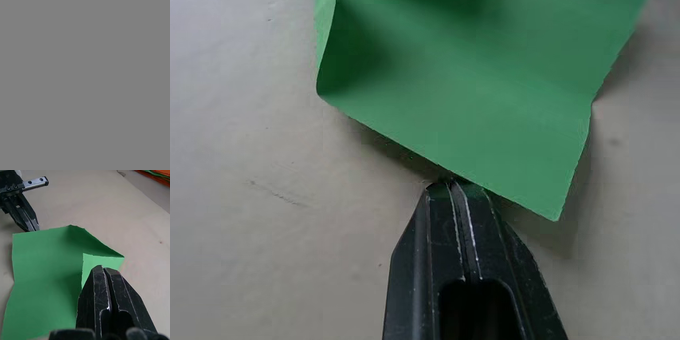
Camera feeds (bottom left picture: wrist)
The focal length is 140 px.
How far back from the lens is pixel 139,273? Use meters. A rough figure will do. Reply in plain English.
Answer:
It's roughly 0.17 m from the lens.
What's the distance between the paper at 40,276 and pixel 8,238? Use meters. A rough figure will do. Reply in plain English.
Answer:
Approximately 0.09 m.
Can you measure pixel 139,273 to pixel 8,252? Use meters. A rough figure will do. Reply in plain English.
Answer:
My estimate is 0.18 m.
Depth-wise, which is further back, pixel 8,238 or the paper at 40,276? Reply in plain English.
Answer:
I think pixel 8,238.
